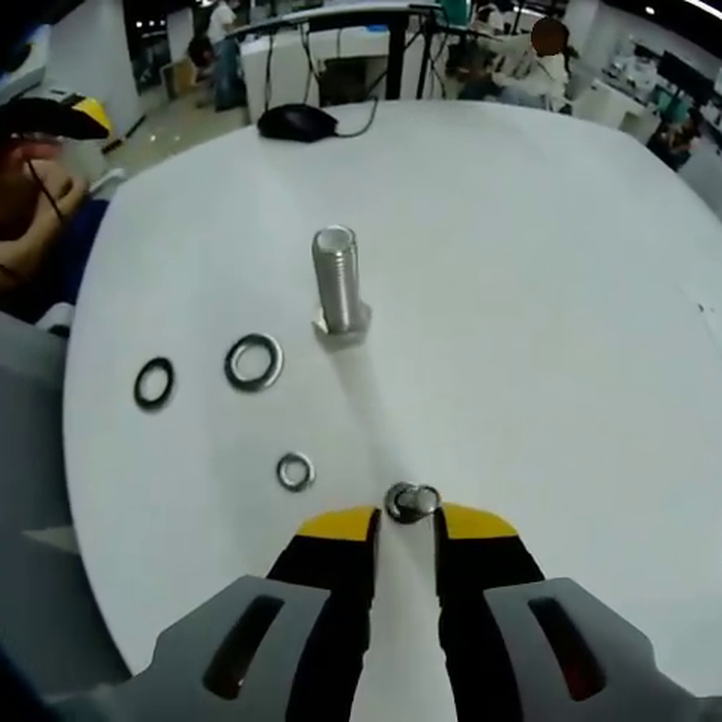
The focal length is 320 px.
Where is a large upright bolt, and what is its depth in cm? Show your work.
Location: (339, 286)
Edge pixels: (316, 280), (358, 278)
Span in the image = sqrt((358 - 316)^2 + (280 - 278)^2) = 42 px
True span ≈ 1.9 cm
Depth = focal length * true span / span in the image = 320 * 1.9 / 42 = 14.5 cm
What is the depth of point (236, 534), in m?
0.127
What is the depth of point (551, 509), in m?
0.141
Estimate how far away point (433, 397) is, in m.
0.165
